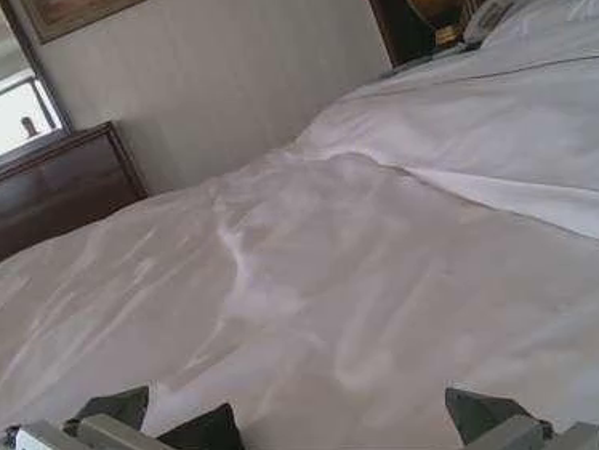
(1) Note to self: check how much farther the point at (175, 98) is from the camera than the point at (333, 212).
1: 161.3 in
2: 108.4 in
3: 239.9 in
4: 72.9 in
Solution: 2
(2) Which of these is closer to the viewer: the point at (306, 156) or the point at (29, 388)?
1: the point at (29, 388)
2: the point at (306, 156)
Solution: 1
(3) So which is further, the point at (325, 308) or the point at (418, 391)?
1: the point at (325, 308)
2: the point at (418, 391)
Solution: 1
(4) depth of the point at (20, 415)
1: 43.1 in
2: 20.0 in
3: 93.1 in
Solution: 2
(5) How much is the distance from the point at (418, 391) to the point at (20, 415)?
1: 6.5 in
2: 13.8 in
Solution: 2
